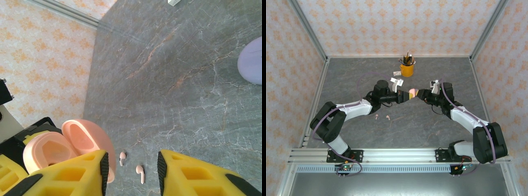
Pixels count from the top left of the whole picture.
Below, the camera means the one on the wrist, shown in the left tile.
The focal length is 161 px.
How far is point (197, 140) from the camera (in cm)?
21.9
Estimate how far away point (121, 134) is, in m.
0.393
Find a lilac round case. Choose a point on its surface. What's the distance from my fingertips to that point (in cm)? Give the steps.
Where the fingertips would meet: at (133, 156), depth ≈ 9.3 cm
Lilac round case: at (252, 61), depth ≈ 16.0 cm
Ahead = object depth - fingertip depth = 16.0 - 9.3 = 6.7 cm
Right of the fingertips ≈ 12.0 cm
Down from the fingertips ≈ -7.1 cm
Straight-line distance = √(ahead² + right² + down²) = √(6.7² + 12.0² + (-7.1)²) = 15.5 cm
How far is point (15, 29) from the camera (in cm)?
65.2
